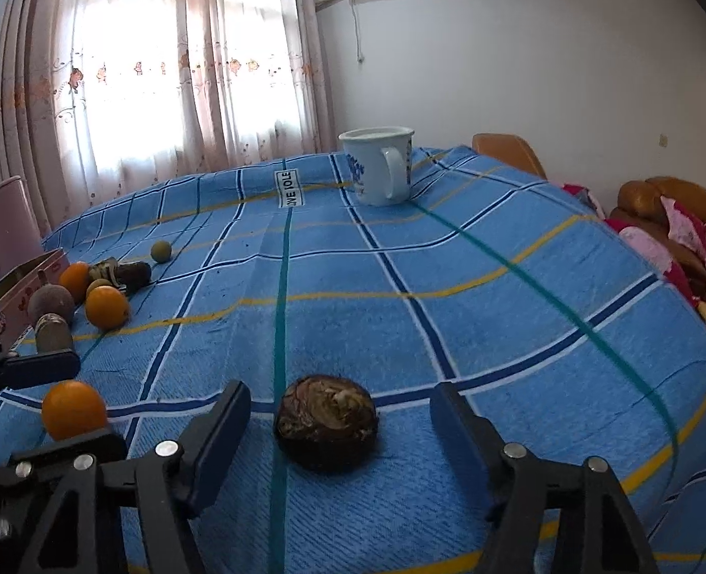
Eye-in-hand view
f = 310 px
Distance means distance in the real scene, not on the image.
> Distance of the spot at (116, 298) relative to the spot at (114, 329)? Round it.
1in
> Distance of the spot at (303, 473) relative to the spot at (538, 365)? Round it.
4in
> Distance of the spot at (389, 93) relative to the spot at (166, 503)? Round it.
105in
> What's the z-distance of the spot at (166, 503) from the camera? Round it.
2in
> How much distance separates the camera from the spot at (538, 365)? Round it.
5in
